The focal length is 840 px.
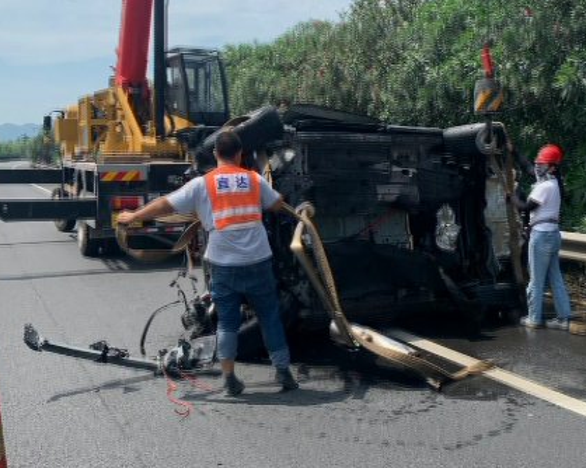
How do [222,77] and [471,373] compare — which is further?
[222,77]

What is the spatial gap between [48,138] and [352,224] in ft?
44.4

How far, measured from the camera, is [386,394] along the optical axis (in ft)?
18.6

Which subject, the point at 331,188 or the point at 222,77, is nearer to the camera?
the point at 331,188

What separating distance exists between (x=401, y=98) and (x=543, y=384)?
826cm

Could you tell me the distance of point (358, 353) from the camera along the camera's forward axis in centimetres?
671

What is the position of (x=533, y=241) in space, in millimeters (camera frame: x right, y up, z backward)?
(2149, -72, -7362)

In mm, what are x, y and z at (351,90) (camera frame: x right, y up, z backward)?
(1196, 2963, -17064)

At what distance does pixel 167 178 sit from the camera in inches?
495

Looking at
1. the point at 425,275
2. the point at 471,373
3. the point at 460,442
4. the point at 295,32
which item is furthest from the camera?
the point at 295,32

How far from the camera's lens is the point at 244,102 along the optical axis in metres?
25.3

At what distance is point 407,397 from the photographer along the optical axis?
18.4 ft

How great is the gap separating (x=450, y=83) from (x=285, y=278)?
561 cm

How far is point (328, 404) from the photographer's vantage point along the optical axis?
5542mm

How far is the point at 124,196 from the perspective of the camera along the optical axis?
12.6 meters

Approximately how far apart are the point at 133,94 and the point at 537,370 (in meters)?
10.5

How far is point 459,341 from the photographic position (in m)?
7.07

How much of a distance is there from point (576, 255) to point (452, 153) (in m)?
2.00

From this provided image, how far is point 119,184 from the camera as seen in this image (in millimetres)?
12540

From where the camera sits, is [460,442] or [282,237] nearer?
[460,442]

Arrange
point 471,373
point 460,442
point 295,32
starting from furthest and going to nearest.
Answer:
1. point 295,32
2. point 471,373
3. point 460,442

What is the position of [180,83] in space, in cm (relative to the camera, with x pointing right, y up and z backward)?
(-193, 258, -1435)

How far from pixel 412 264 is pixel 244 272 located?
1807mm
